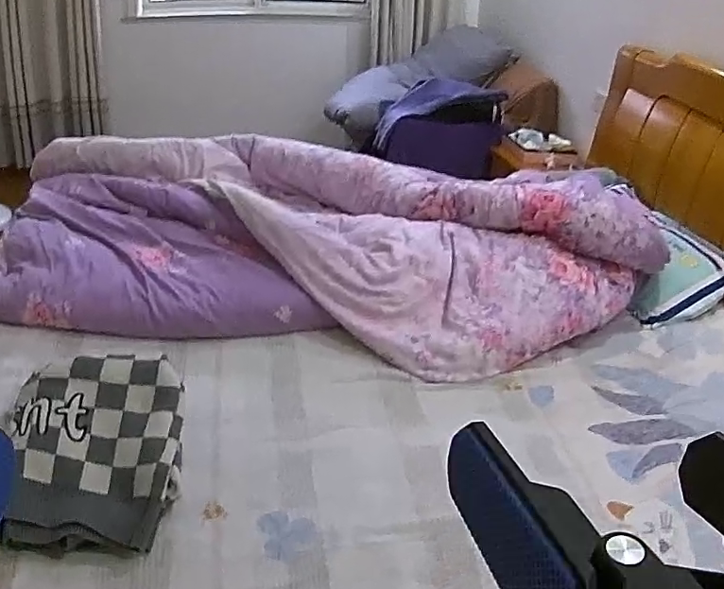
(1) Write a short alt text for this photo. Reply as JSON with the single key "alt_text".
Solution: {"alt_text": "A bedroom seen from a robot gripper, with bedding and a folded garment on a bed"}
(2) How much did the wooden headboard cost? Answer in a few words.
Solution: Can't tell from the photo.
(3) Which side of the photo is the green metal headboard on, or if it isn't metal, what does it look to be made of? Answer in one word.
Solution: Wood
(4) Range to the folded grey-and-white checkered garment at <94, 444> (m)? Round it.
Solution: 0.75 metres
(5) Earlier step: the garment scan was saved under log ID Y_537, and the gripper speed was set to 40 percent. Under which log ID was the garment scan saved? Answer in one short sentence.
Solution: The garment scan was saved under log ID Y_537.
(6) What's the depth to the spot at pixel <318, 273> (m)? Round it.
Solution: 1.19 metres
